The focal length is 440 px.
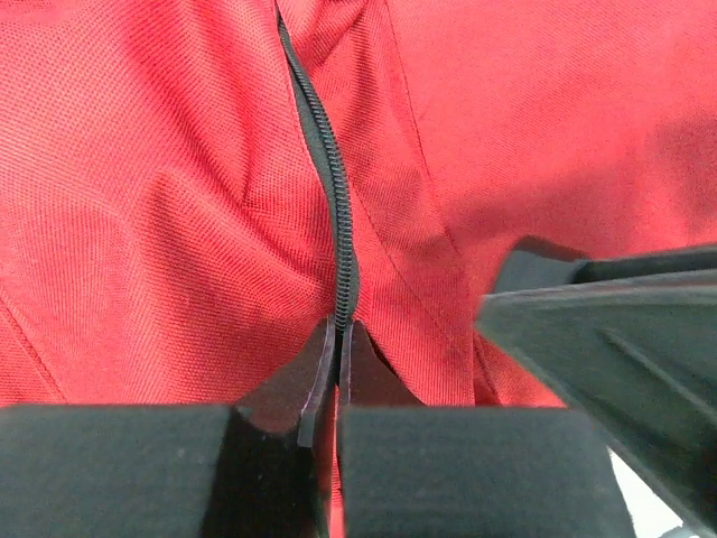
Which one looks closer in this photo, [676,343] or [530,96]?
[676,343]

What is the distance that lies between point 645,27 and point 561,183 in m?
0.07

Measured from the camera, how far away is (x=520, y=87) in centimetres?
18.8

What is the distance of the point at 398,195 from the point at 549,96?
3.18 inches

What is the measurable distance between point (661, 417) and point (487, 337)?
0.05 m

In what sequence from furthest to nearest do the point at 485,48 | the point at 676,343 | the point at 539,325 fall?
1. the point at 485,48
2. the point at 539,325
3. the point at 676,343

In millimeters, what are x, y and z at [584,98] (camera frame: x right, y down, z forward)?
(99, -78, 193)

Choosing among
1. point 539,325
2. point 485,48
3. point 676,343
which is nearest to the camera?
point 676,343

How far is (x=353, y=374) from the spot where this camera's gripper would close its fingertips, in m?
0.05

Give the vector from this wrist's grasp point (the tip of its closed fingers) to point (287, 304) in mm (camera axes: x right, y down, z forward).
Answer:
(-23, -7, 25)

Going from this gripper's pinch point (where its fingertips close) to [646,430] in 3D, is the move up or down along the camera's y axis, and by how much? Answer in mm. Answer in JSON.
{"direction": "down", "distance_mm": 24}

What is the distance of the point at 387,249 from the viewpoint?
0.617 feet

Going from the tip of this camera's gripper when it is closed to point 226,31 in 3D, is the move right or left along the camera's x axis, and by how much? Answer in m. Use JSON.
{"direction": "left", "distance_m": 0.035}

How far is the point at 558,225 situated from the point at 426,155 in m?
0.07

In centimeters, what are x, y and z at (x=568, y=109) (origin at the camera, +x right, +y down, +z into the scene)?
(9.2, -7.3, 19.3)

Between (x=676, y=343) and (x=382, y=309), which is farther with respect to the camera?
(x=382, y=309)

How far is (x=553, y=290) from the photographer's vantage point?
12.9 centimetres

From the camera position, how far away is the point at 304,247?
0.564 feet

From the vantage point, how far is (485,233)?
0.20m

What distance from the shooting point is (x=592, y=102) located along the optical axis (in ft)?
0.64

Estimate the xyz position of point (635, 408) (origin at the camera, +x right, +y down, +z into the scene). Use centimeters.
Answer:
(7.4, 3.6, 11.8)

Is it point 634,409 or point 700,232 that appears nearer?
point 634,409

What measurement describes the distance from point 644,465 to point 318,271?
0.12 metres

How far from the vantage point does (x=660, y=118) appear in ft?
0.65

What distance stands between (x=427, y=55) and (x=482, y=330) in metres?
0.11

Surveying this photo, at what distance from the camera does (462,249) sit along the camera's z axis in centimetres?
19.8

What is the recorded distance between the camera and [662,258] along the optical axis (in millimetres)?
137
